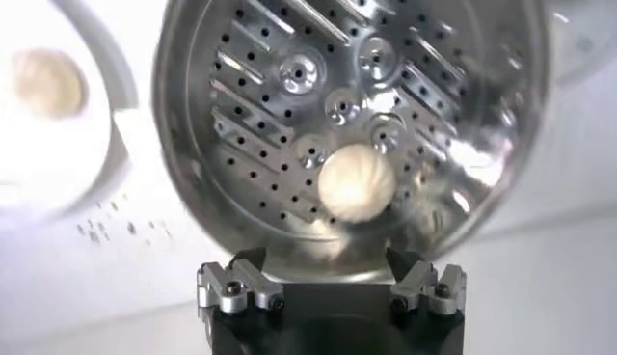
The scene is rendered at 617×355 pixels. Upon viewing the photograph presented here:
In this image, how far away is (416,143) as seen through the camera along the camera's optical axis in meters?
0.327

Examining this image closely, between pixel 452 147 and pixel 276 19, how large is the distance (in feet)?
0.708

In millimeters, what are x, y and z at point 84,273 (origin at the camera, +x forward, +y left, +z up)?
(485, 353, -146)

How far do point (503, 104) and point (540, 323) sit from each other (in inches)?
13.63

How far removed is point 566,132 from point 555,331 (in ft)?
1.040

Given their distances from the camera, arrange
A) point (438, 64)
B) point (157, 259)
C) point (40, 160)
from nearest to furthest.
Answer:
point (438, 64), point (40, 160), point (157, 259)

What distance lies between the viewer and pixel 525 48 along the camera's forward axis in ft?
0.814

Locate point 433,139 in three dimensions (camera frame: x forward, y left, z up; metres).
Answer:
(0.328, -0.126, 0.041)

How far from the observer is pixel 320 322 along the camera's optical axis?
13.1cm

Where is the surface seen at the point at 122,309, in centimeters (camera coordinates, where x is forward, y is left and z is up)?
(51.8, 31.3, -21.5)

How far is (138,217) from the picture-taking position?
1.526 ft

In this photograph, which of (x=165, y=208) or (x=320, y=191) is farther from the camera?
(x=165, y=208)

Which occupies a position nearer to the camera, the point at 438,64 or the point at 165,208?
the point at 438,64

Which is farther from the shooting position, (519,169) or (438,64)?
(438,64)

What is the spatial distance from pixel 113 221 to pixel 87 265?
0.090m

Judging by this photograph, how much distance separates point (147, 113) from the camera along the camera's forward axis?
230 millimetres

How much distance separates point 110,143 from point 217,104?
0.231 m

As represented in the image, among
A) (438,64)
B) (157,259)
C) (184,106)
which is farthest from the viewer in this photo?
(157,259)

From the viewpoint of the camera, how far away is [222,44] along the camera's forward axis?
26.8cm

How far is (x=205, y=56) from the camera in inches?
10.55

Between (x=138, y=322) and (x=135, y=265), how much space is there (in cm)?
11.0

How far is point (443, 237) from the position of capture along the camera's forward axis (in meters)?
0.286

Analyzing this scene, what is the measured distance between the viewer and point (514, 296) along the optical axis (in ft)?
1.505
